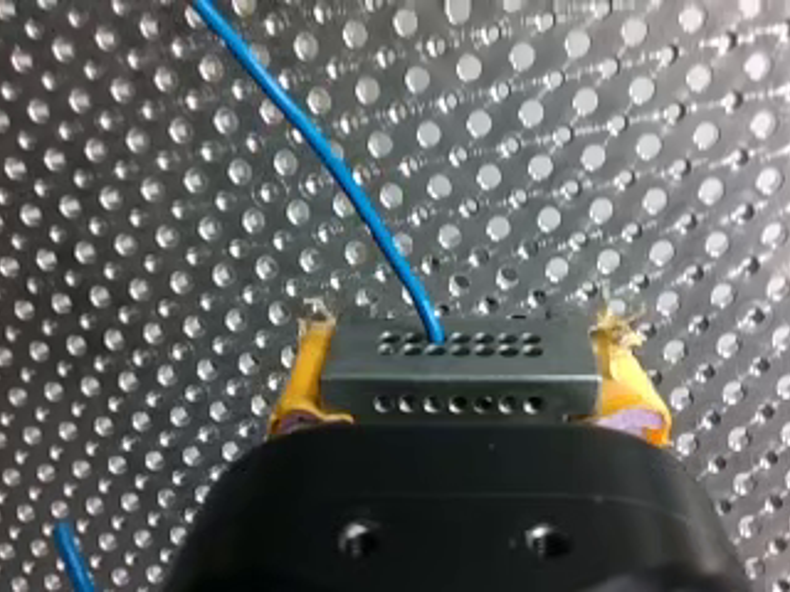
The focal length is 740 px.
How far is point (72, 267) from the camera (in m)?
0.324
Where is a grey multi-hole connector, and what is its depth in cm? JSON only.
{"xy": [512, 368], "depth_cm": 11.4}
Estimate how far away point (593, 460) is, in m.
0.083
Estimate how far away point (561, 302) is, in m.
0.293
